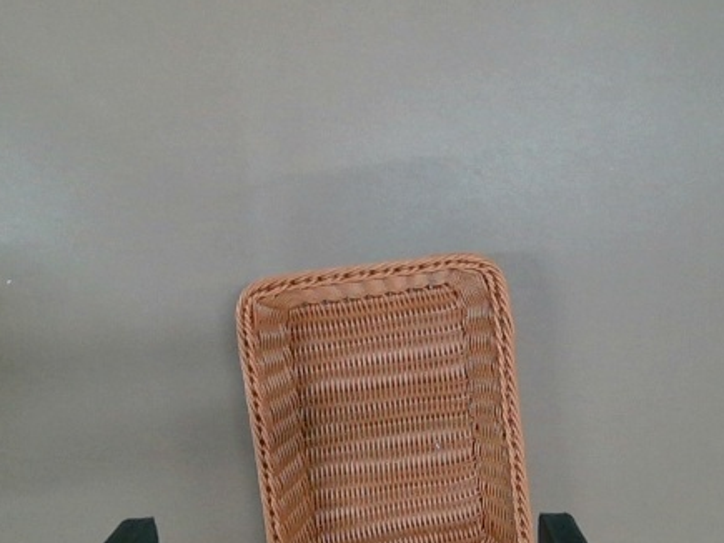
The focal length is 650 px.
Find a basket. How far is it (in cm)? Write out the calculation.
Pixel: (381, 382)
Opposite edges: (256, 460), (519, 428)
Apparent span = sqrt((519 - 256)**2 + (460 - 428)**2) = 265 px
Real span ~ 24.2 cm
Depth = focal length * real span / apparent span = 650 * 24.2 / 265 = 59.4 cm
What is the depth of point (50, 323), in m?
0.64
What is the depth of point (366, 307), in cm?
63.6
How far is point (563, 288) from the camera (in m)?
0.63
